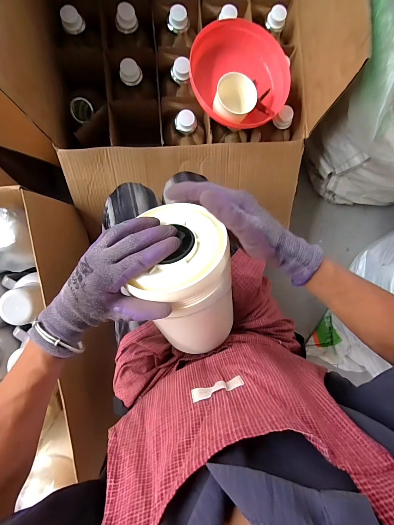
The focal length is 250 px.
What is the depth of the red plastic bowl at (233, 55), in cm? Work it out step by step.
Edges: (240, 18), (240, 129)
Real size ≈ 25.7 cm
Apparent size = 129 - 18 = 111 px
Distance = focal length × real size / apparent size = 250 × 25.7 / 111 = 57.9 cm
